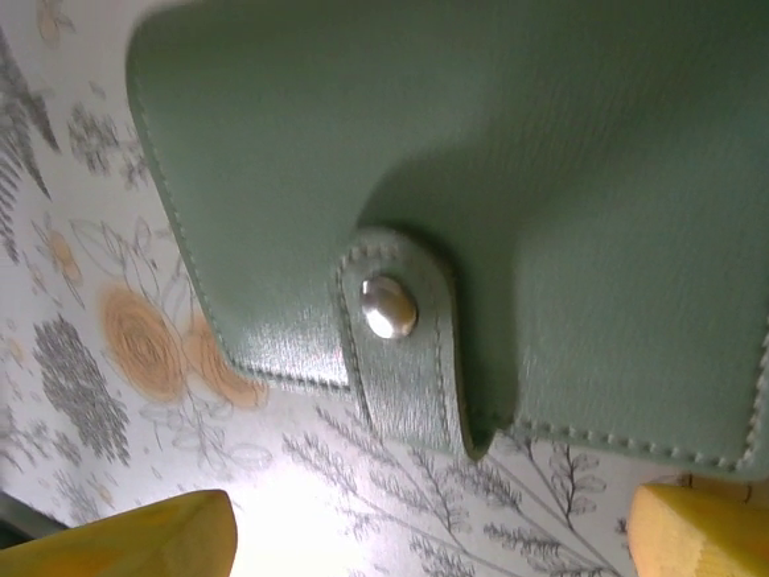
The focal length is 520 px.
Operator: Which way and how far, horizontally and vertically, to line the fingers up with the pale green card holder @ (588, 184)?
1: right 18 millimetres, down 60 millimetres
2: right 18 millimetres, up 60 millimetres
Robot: 2: right 18 millimetres, up 60 millimetres
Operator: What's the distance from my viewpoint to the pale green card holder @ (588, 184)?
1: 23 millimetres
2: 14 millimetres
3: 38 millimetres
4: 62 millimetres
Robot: 4: 62 millimetres
